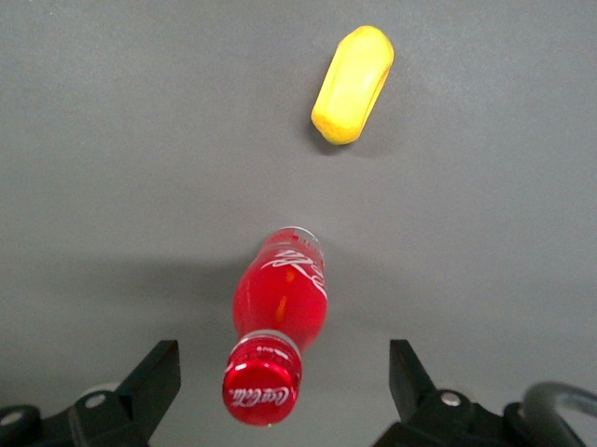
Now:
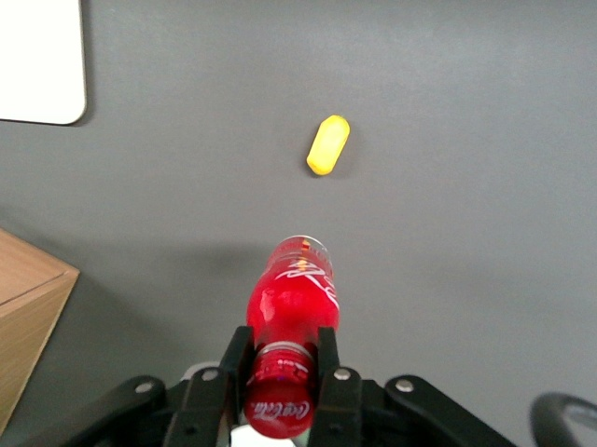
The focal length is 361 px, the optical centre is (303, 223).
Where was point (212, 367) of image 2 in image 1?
on the gripper
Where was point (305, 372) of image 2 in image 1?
moved
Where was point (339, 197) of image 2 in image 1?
[371, 192]
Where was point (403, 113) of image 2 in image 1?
[490, 30]
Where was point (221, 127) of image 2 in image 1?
[153, 62]
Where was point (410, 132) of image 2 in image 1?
[504, 68]
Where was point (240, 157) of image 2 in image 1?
[188, 119]
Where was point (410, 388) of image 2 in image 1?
on the gripper
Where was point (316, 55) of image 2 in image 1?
out of view
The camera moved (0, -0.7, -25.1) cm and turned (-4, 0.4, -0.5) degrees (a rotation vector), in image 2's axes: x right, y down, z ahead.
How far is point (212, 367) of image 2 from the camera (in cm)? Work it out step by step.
Match in image 1: it moves with the camera, so can't triangulate
Estimated depth ~ 11.6 cm
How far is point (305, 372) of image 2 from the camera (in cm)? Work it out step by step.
Match in image 1: it moved, so can't triangulate
Estimated depth ~ 12.9 cm
